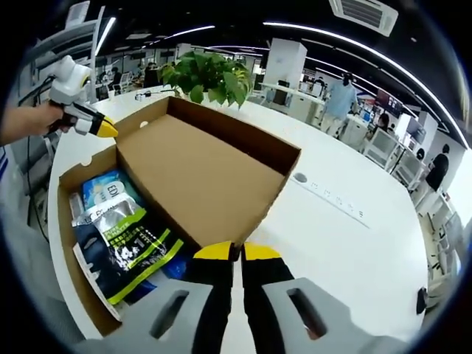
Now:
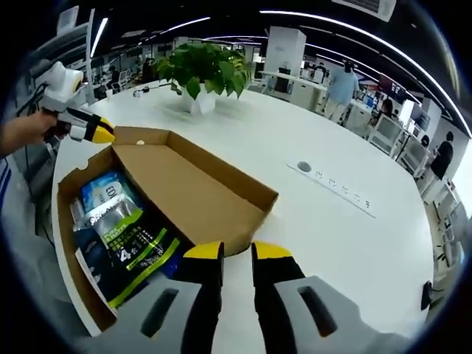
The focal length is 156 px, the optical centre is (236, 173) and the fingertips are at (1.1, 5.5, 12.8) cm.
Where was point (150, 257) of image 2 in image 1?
[152, 257]
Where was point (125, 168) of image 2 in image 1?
[128, 166]
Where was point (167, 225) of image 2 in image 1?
[170, 225]
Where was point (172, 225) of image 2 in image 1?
[176, 224]
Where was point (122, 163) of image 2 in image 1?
[125, 161]
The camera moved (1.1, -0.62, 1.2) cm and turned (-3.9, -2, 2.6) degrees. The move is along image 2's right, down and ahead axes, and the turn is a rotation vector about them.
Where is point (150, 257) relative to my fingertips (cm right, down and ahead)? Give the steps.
Same point in image 1: (152, 257)
Lens distortion: too large to triangulate
Depth ≈ 13.0 cm
Right of the camera ≈ -9.3 cm
Down from the camera ≈ 9.0 cm
From the fingertips = (right, down, depth) − fingertips = (-9.3, 9.0, 13.0) − (1.1, 5.5, 12.8) = (-10.4, 3.5, 0.2) cm
Is that point where the fingertips would close? no
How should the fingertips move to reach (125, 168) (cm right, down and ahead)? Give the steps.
Same point in image 1: (128, 166)
Lens distortion: too large to triangulate
Depth ≈ 20.0 cm
Right of the camera ≈ -17.7 cm
Down from the camera ≈ -0.9 cm
From the fingertips = (right, down, depth) − fingertips = (-17.7, -0.9, 20.0) − (1.1, 5.5, 12.8) = (-18.8, -6.4, 7.2) cm
Is that point where the fingertips would close? no
